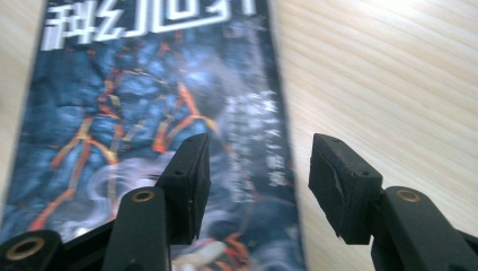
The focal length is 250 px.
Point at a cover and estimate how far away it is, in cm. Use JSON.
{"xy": [140, 113], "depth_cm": 16.6}
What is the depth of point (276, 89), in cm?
16.0
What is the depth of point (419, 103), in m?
0.151
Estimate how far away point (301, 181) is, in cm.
14.5
